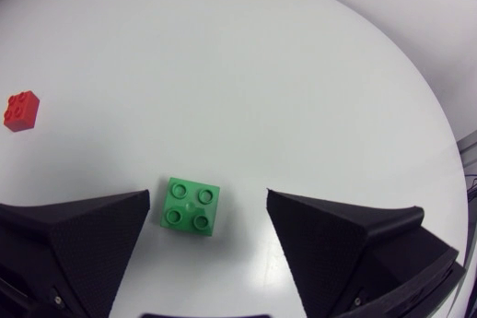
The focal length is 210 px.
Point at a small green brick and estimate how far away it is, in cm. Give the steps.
Location: (191, 199)
Opposite edges: (165, 201), (215, 212)
Span in the image = √((215 - 165)² + (212 - 201)²) = 51 px
Real span ≈ 3.1 cm
Distance = focal length · real span / span in the image = 210 · 3.1 / 51 = 12.8 cm
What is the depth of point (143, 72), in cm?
17.5
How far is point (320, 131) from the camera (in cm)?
17.3
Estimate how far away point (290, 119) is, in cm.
17.3
